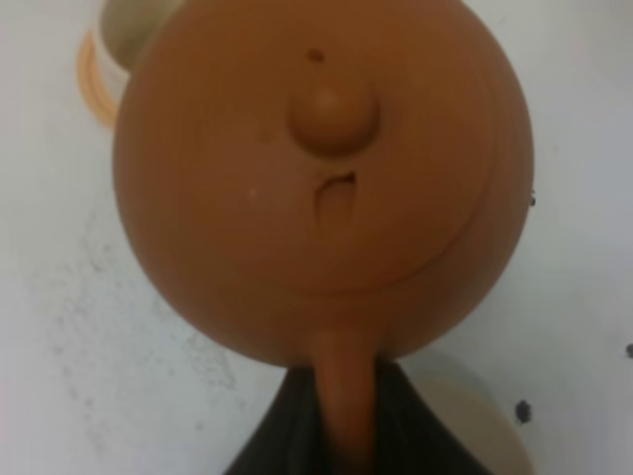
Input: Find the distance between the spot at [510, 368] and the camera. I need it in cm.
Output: Roughly 28.5 centimetres.
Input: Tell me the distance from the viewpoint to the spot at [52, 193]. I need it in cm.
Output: Roughly 25.5 centimetres from the viewpoint.
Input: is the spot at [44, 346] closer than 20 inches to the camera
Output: yes
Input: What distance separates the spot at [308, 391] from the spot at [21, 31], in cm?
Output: Approximately 24.3 centimetres.
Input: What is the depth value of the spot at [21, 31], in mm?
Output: It's about 270 millimetres away.
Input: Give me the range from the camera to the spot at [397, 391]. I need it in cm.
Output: 10.1 centimetres or so.
